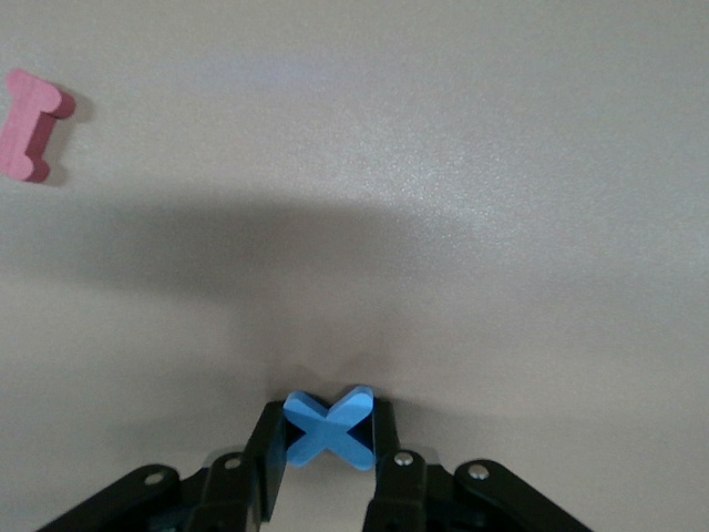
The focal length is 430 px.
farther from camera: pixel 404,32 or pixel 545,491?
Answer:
pixel 545,491
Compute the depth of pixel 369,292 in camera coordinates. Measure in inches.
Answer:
approx. 6.0 inches
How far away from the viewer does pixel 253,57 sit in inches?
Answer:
approx. 5.5 inches
